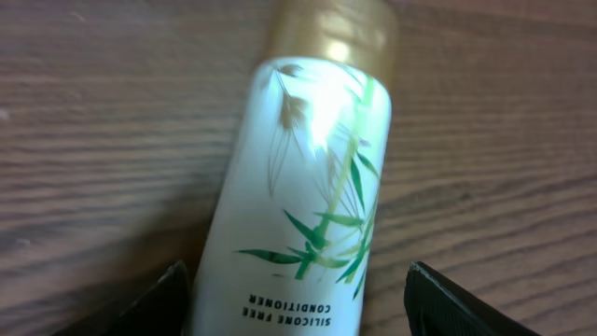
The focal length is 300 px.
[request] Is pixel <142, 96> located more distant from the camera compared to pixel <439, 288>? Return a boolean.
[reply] true
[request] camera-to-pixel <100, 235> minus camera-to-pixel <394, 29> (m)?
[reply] -0.044 m
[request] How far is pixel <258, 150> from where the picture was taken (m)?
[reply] 0.088 m
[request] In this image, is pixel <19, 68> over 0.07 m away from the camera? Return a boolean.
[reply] true
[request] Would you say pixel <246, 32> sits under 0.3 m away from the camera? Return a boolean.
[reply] true
